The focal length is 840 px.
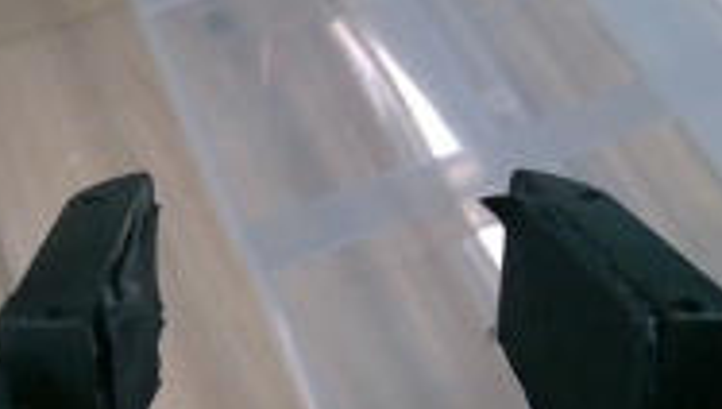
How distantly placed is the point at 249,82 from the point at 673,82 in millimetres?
183

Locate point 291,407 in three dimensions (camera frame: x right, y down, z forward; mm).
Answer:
(-25, 71, 298)

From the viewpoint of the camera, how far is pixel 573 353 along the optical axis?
85mm

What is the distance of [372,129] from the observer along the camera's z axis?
353 millimetres

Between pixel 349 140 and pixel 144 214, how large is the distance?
257mm

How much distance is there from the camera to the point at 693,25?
1.292ft

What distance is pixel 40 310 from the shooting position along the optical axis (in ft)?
0.228

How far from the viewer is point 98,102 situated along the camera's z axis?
1.139ft

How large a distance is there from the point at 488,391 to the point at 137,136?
0.558 feet

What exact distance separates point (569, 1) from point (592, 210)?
0.324 meters

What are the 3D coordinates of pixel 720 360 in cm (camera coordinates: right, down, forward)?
(2.9, 1.3, 7.3)

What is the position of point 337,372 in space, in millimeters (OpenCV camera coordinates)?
(-9, 60, 305)

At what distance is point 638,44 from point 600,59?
0.067 ft

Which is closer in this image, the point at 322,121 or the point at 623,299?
the point at 623,299

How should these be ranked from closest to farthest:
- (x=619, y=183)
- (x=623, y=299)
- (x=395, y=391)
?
1. (x=623, y=299)
2. (x=395, y=391)
3. (x=619, y=183)

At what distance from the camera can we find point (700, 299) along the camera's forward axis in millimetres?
74

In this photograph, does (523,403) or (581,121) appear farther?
(581,121)

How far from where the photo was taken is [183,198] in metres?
0.330

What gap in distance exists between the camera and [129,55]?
360mm

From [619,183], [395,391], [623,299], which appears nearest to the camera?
[623,299]

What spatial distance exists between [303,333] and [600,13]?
0.204 metres

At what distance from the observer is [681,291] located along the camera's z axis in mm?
76

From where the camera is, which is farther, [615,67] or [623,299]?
[615,67]
